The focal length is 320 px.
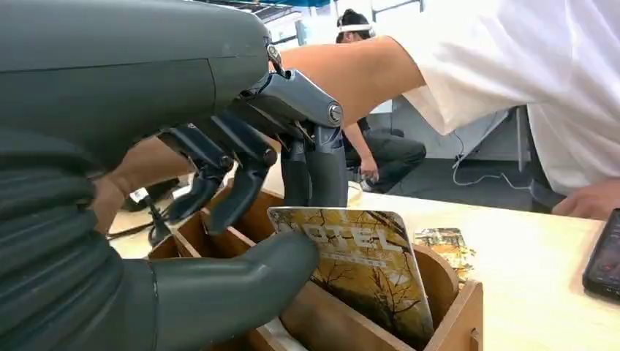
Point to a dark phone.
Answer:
(605, 256)

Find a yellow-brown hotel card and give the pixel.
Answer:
[366,271]

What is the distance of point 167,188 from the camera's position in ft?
2.54

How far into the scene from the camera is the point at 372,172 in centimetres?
176.1

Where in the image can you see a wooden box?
(453, 308)
